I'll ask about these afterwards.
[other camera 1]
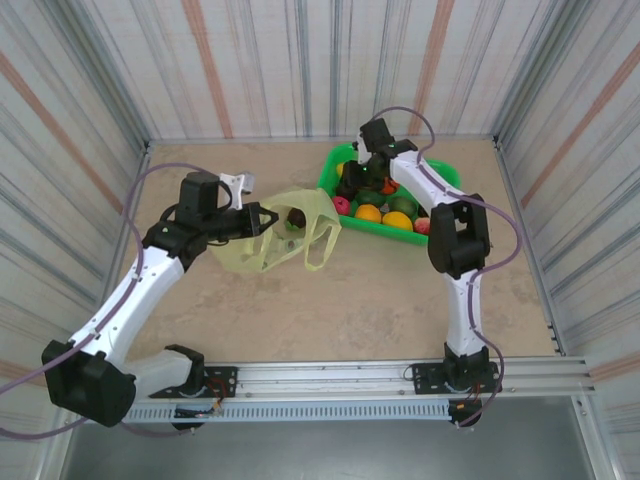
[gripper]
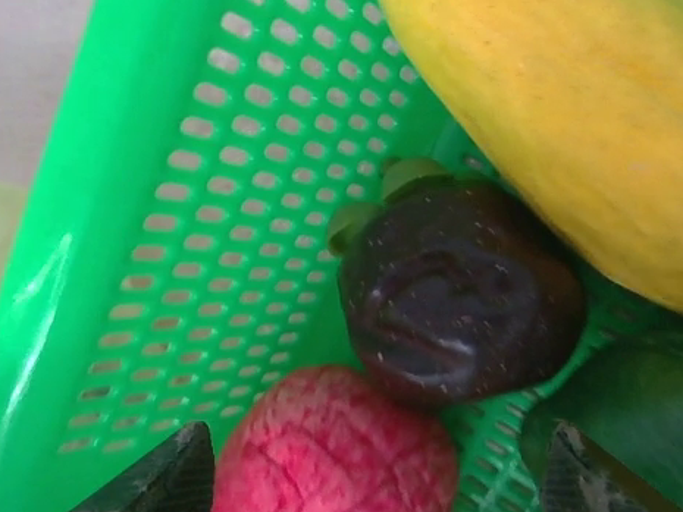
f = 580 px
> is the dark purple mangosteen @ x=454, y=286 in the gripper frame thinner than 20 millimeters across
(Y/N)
N
